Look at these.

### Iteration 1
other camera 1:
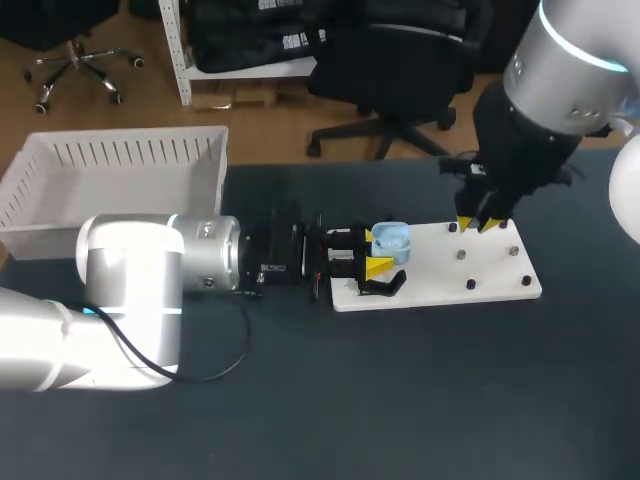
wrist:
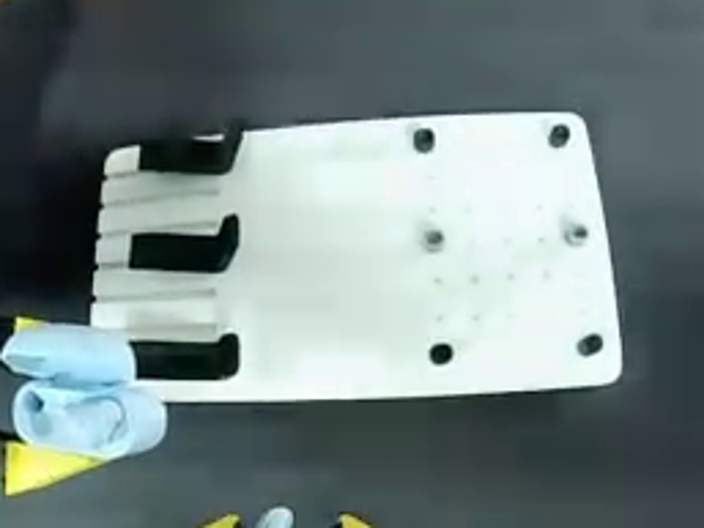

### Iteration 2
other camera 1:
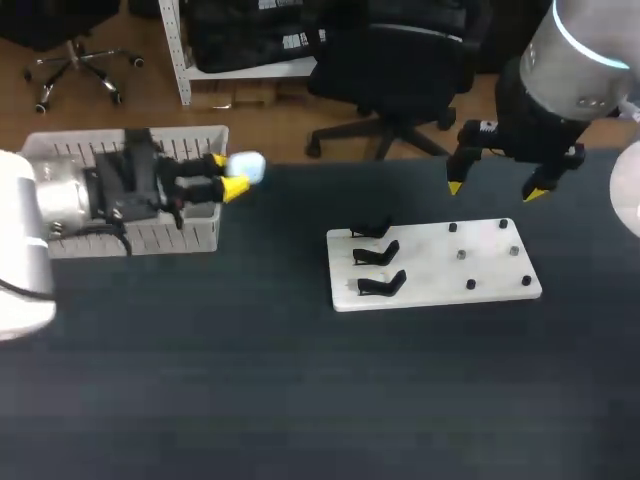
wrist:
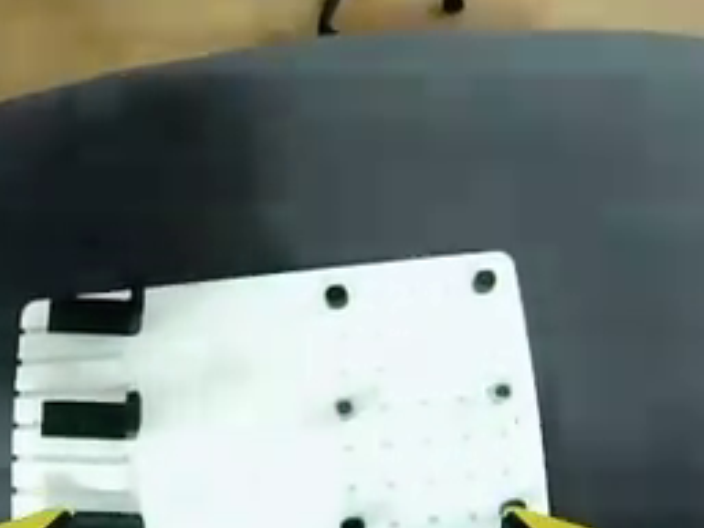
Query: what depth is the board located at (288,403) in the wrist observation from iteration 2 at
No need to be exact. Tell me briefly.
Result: The depth is 293 millimetres.
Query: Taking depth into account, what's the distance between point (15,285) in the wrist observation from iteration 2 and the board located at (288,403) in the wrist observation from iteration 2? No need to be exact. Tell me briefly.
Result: I'd say 206 millimetres.
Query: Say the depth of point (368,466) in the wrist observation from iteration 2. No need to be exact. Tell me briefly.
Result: 278 millimetres from the camera.
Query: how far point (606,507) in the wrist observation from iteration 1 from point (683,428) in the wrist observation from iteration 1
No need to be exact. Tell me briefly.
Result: Looks like 63 millimetres.
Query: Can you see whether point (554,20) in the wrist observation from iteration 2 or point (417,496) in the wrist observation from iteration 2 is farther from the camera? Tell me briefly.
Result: My answer is point (554,20) in the wrist observation from iteration 2.
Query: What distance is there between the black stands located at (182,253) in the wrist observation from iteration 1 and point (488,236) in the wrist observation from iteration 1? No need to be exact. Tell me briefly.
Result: I'd say 165 millimetres.
